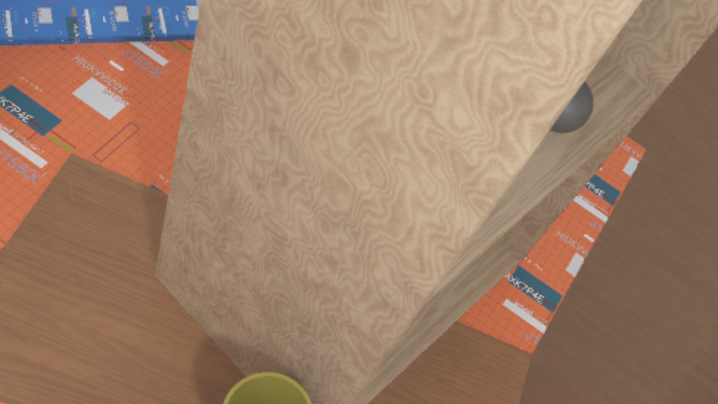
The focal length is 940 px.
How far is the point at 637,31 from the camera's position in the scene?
683mm

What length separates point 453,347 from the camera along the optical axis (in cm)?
88.5

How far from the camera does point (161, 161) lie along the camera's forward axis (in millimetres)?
915

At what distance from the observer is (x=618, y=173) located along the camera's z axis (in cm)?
104.9

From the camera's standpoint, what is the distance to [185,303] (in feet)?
2.742

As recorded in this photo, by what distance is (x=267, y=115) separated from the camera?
56.6cm

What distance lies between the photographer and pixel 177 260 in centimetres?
79.4
